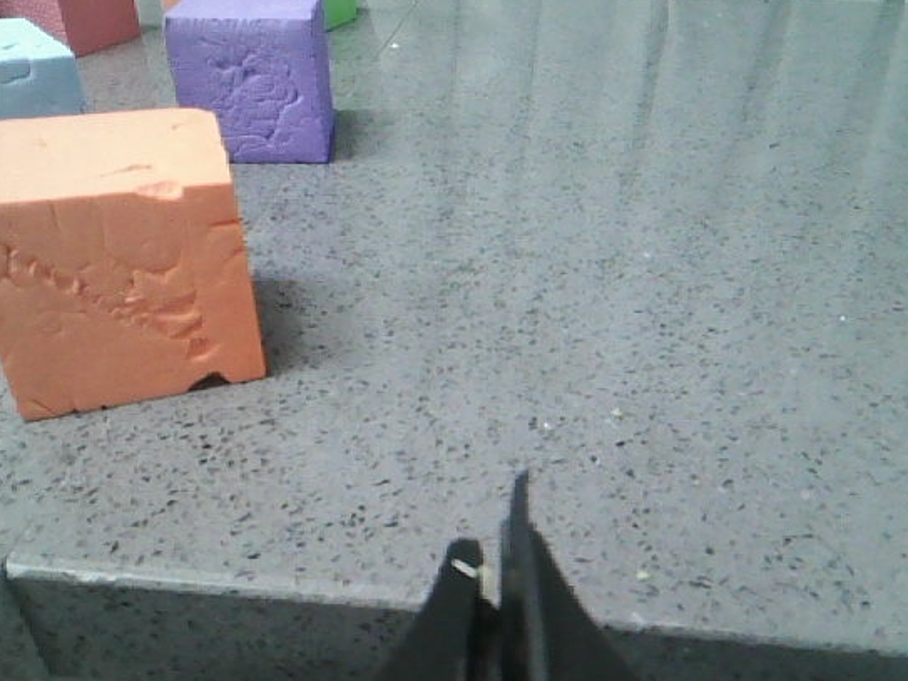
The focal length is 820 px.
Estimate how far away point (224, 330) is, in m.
0.221
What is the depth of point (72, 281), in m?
0.200
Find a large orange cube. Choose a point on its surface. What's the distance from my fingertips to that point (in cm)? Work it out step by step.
Where the fingertips would meet: pixel (504, 600), depth ≈ 11.7 cm
Large orange cube: pixel (99, 230), depth ≈ 19.5 cm
Ahead = object depth - fingertip depth = 19.5 - 11.7 = 7.8 cm
Right of the fingertips ≈ -9.3 cm
Down from the fingertips ≈ -6.6 cm
Total distance = sqrt(ahead^2 + right^2 + down^2) = sqrt(7.8^2 + (-9.3)^2 + (-6.6)^2) = 13.8 cm
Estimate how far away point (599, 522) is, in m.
0.191
